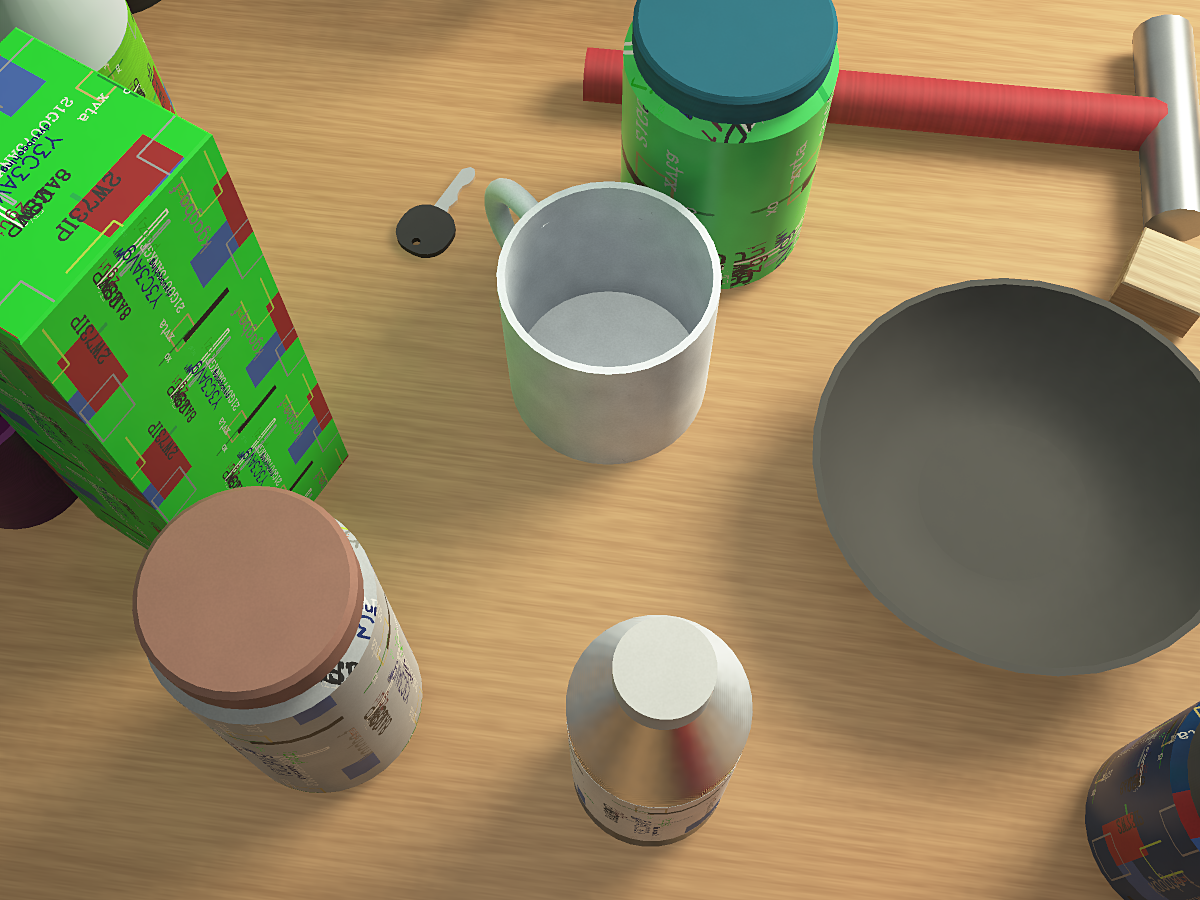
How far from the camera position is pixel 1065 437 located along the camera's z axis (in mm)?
566

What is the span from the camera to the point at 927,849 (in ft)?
1.64

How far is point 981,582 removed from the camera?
0.54m

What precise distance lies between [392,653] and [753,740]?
0.15 metres

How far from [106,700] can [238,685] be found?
16.9cm

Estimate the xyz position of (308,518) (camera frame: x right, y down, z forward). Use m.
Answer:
(-0.088, 0.021, 0.406)

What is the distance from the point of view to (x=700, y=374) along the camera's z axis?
1.759ft

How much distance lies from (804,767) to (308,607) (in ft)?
0.71

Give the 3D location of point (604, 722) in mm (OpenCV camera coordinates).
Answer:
(1, 82, 402)

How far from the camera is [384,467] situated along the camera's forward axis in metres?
0.57

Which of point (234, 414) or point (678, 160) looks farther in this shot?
point (678, 160)

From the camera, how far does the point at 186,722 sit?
52.1 centimetres

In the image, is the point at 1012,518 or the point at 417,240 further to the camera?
the point at 417,240

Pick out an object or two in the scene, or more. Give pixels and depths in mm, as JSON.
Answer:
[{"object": "jar", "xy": [279, 637], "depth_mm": 391}, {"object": "bowl", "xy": [1018, 475], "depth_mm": 559}]

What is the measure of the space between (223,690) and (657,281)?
0.27m

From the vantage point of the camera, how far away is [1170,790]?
16.69 inches

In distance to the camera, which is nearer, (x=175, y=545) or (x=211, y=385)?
(x=175, y=545)

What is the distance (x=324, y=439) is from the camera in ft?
1.76
